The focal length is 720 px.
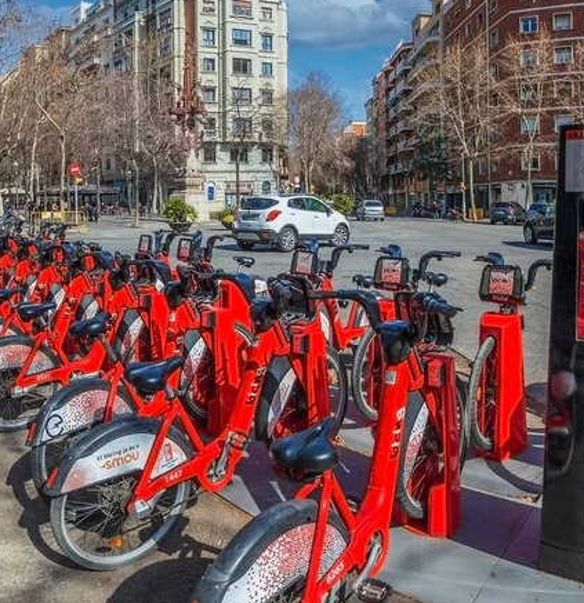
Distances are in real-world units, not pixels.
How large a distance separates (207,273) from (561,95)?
166 ft

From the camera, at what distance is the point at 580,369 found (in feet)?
9.86

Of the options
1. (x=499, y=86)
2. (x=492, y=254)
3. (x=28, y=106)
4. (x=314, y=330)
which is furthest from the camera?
(x=499, y=86)

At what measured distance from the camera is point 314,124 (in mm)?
60437

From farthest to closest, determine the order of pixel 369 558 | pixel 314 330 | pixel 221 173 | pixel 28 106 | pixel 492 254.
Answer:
pixel 221 173, pixel 28 106, pixel 492 254, pixel 314 330, pixel 369 558

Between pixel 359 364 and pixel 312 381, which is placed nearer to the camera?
pixel 312 381

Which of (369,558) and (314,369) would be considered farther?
(314,369)

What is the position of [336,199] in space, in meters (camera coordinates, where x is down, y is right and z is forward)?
(-5.90, 2.55, 41.88)

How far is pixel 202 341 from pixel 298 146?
58.8 metres

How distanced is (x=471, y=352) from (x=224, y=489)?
3.91 m

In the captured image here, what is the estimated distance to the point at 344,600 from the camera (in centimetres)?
250

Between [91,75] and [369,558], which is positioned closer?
[369,558]

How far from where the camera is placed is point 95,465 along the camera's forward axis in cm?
314

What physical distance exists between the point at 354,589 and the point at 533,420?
10.5ft

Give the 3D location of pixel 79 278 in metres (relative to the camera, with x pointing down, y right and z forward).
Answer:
(-0.21, -1.88, 6.35)

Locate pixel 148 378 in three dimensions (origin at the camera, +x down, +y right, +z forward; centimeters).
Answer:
(35, -66, 329)

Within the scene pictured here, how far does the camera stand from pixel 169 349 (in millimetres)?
5308

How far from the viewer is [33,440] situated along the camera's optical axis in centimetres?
363

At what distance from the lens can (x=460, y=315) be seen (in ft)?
30.3

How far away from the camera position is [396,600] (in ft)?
9.91

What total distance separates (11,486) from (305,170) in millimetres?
57902

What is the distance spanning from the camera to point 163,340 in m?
5.45

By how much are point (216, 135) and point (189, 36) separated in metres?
10.4
